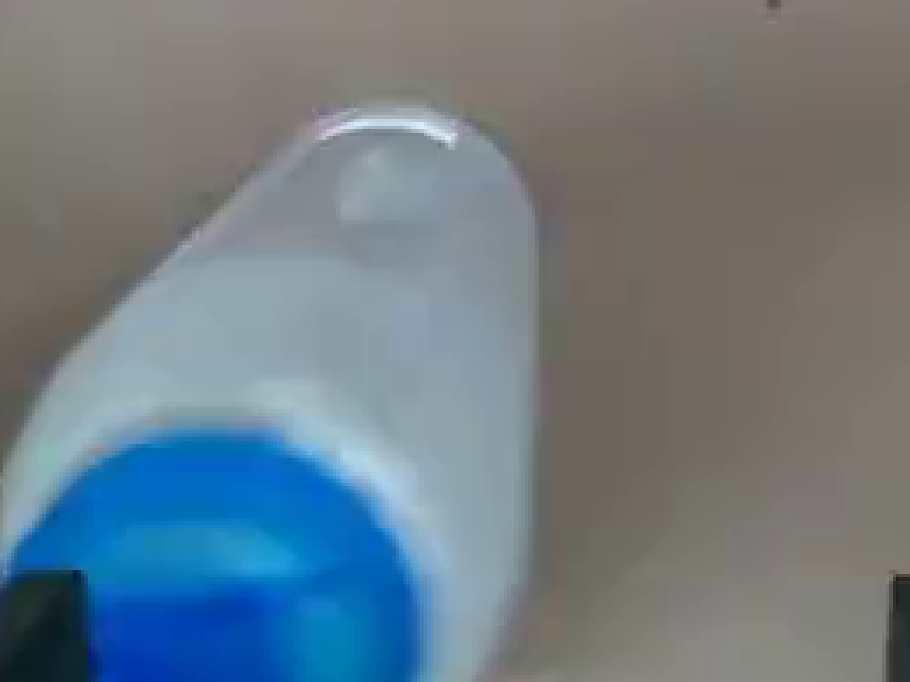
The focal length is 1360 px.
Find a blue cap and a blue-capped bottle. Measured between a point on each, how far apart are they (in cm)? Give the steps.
Blue cap: pixel (257, 627), depth ~ 17.3 cm
Blue-capped bottle: pixel (278, 459), depth ~ 18.9 cm
Difference in the image plane ~ 1.8 cm
Depth difference = 18.9 - 17.3 = 1.6 cm
Straight-line distance = sqrt(difference in the image plane**2 + depth difference**2) = sqrt(1.8**2 + 1.6**2) = 2.4 cm
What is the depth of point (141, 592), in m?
0.174
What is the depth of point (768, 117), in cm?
42.4
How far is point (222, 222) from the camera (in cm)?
31.0
